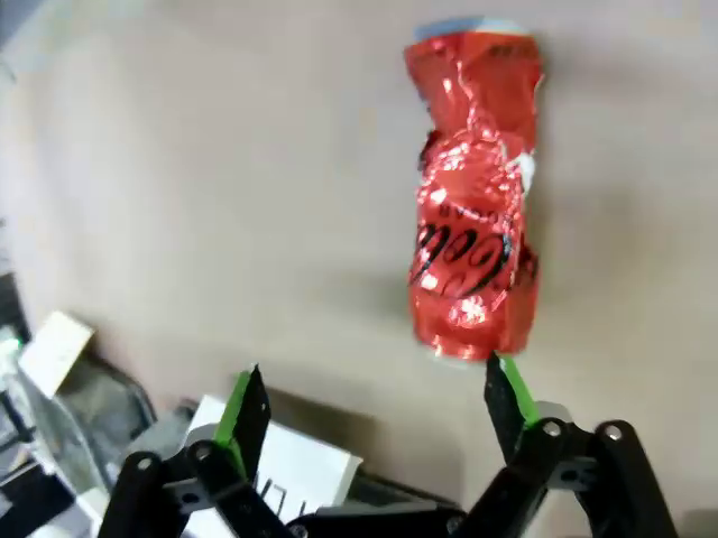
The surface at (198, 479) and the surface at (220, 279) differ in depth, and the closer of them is the surface at (198, 479).
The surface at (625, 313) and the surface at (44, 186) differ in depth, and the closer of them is the surface at (625, 313).
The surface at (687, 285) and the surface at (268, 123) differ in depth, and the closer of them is the surface at (687, 285).
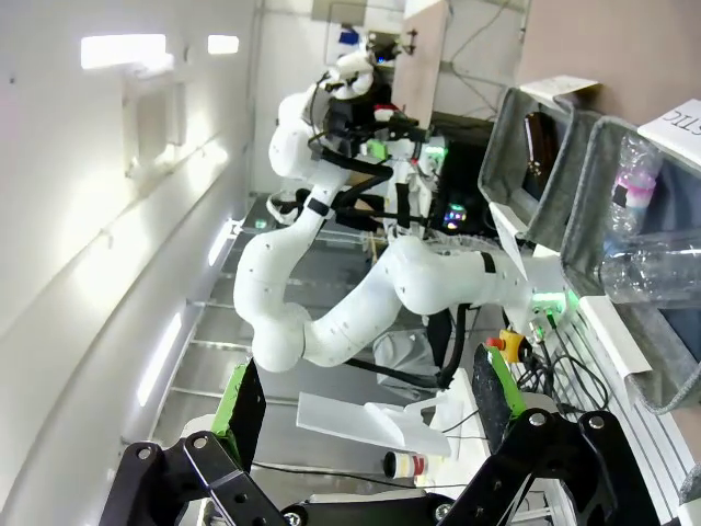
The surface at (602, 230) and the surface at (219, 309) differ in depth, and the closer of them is the surface at (602, 230).
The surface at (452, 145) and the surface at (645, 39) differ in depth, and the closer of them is the surface at (645, 39).
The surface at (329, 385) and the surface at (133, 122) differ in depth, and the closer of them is the surface at (133, 122).
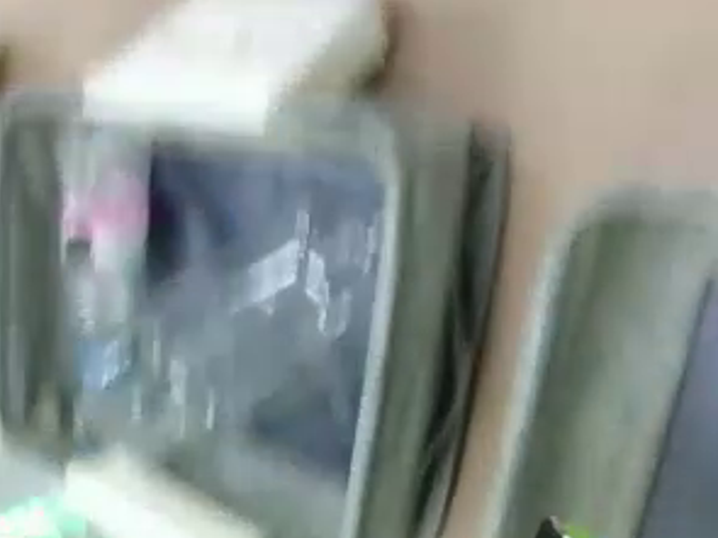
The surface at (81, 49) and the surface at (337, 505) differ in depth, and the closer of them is the surface at (337, 505).
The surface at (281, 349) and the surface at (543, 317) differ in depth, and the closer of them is the surface at (543, 317).
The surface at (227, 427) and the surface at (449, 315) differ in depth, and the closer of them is the surface at (449, 315).
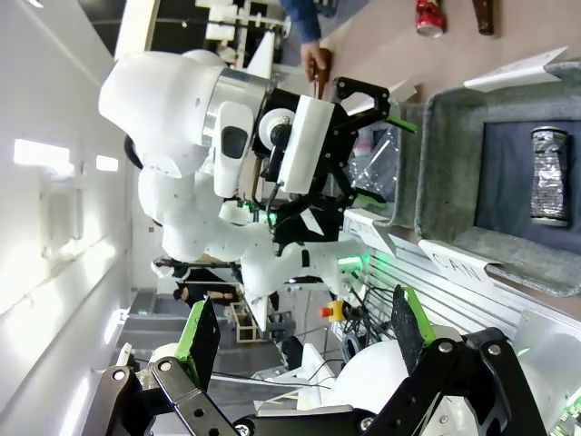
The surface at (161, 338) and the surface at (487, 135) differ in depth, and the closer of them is the surface at (487, 135).
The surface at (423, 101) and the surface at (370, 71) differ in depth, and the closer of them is the surface at (423, 101).
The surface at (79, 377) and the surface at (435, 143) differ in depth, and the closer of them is the surface at (435, 143).
